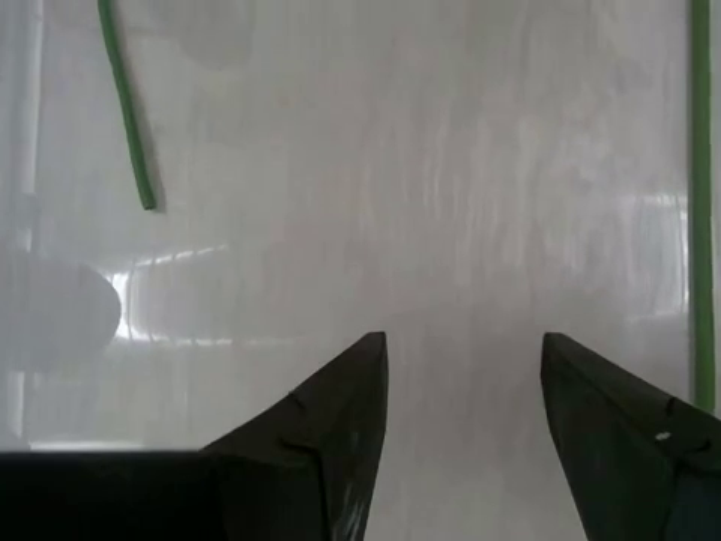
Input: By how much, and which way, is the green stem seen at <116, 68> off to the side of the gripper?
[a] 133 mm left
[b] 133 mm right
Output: [a] 133 mm left
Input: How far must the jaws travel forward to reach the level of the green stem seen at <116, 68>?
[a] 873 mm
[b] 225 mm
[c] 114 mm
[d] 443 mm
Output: [c] 114 mm
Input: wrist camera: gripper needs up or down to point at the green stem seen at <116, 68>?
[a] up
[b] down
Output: [a] up
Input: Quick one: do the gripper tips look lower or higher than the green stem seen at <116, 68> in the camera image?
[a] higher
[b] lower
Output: [b] lower
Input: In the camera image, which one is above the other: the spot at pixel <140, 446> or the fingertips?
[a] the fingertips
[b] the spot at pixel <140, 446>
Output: [a] the fingertips
